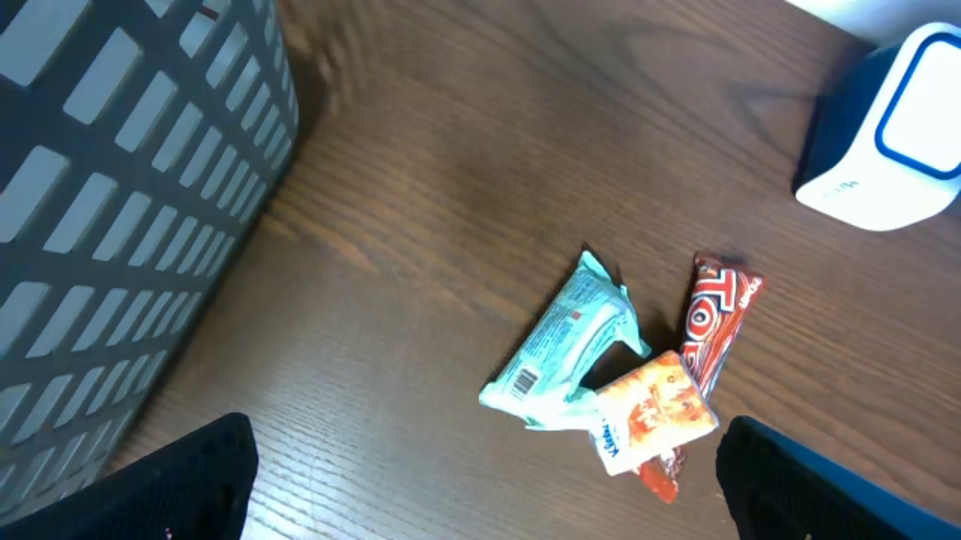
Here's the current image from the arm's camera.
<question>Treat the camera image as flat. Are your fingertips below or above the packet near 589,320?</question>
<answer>Below.</answer>
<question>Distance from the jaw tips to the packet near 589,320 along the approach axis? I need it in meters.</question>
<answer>0.198m.</answer>
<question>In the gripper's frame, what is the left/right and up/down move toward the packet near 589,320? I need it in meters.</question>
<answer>Right by 0.068m, down by 0.095m.</answer>
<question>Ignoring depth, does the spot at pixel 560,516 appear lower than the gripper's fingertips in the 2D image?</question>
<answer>Yes.</answer>
